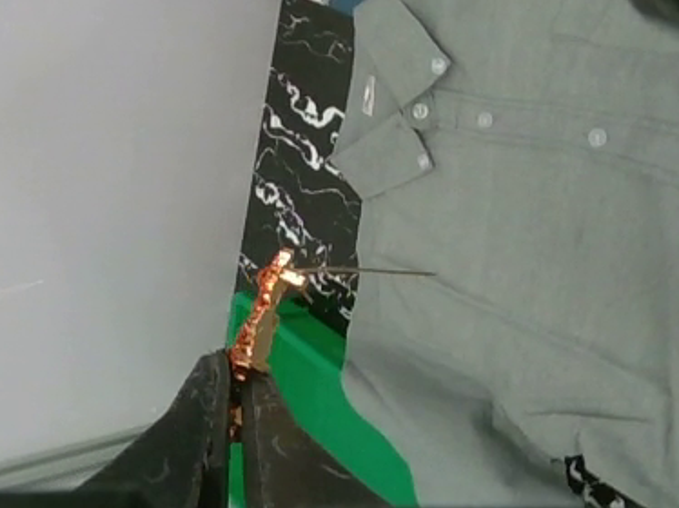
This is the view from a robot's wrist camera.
The brooch at 265,305 closer than 0.2 meters to the lens?
yes
How much distance separates the camera from the shirt at 578,218?
The distance between the lens and the shirt at 578,218 is 0.476 meters.
Is the distance from the camera to pixel 429,247 greater than the distance to pixel 567,293?
yes
